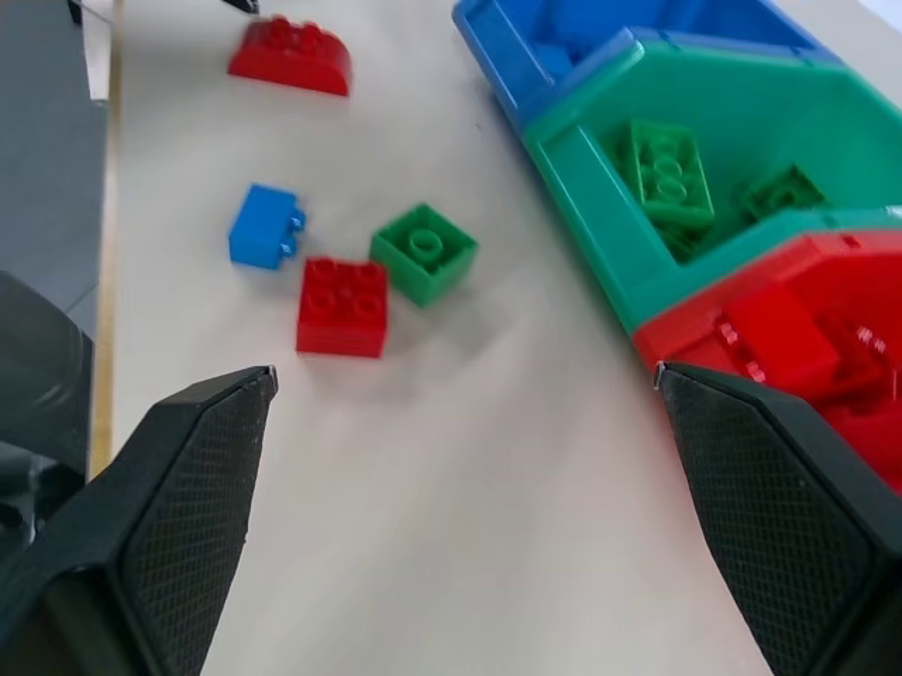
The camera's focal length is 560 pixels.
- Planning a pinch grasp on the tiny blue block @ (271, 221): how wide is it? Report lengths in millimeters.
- 23 millimeters
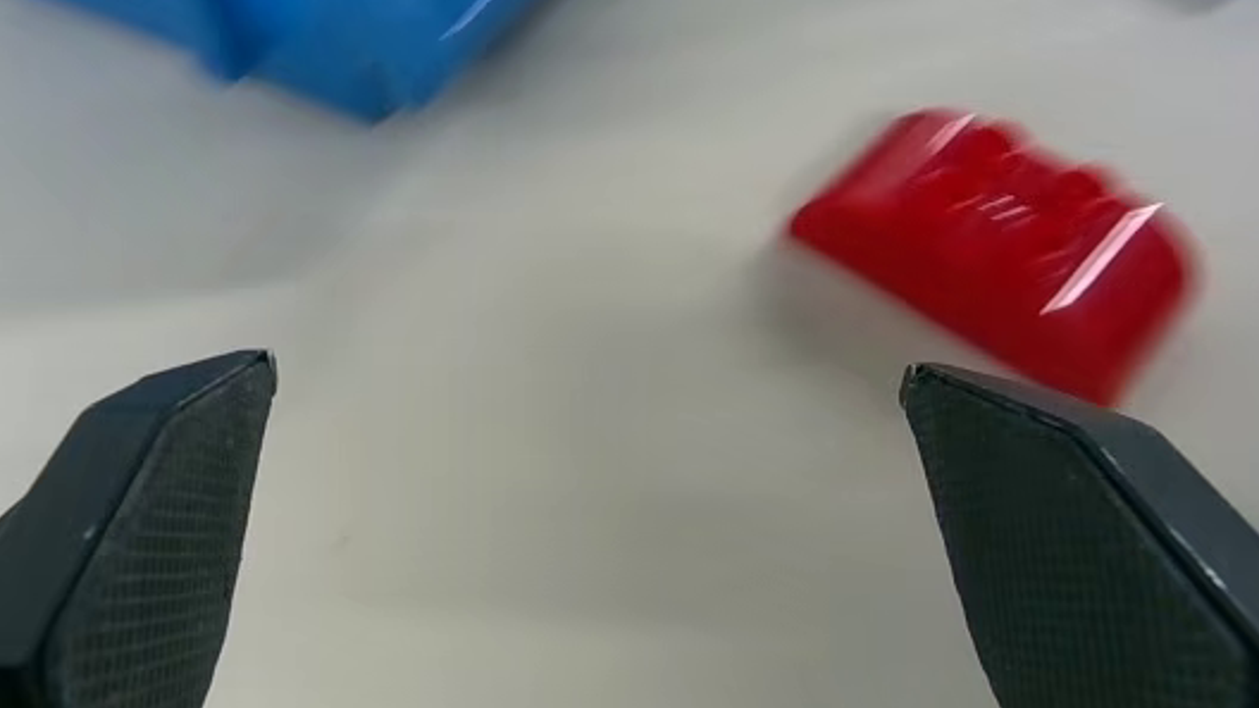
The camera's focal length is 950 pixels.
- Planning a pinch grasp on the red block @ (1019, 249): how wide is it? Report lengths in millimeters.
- 34 millimeters
